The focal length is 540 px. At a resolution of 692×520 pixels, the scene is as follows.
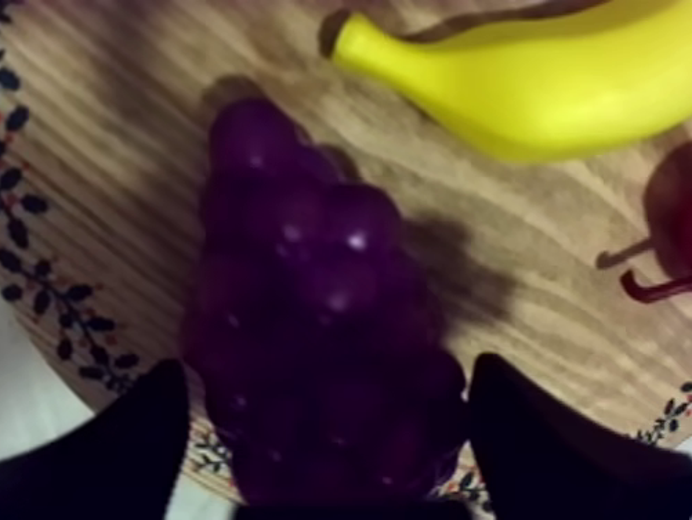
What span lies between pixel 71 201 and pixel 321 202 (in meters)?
0.073

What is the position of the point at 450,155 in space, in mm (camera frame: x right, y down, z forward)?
(29, -28, 141)

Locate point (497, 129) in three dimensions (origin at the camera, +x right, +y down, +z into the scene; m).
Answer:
(0.034, -0.029, 0.113)

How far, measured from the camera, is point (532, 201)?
0.490 ft

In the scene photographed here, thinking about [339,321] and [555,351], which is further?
[555,351]

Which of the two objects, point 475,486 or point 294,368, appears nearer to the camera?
point 294,368

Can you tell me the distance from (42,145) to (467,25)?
11.5 centimetres

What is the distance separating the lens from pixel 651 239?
0.519 feet

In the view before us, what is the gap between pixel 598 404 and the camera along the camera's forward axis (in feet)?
0.598

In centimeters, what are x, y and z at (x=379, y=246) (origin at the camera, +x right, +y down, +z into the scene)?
(0.7, -0.3, 10.9)

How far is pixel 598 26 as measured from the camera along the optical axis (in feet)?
0.341

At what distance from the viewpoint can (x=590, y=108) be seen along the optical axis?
106 mm

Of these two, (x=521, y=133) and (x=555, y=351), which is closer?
(x=521, y=133)

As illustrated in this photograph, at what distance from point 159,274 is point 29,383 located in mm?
76

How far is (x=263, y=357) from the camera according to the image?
10.4cm

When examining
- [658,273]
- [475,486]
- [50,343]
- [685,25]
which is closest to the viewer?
[685,25]

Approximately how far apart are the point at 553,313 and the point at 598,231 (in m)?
0.031

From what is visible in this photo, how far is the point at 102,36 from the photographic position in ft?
0.377

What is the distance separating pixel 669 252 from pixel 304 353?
0.440 ft

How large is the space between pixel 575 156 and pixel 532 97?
0.068ft

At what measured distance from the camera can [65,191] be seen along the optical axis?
0.128 metres

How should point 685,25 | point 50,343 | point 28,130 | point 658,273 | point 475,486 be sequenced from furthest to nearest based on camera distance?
point 475,486 > point 658,273 > point 50,343 > point 28,130 > point 685,25

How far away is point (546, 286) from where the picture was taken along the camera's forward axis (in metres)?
0.161
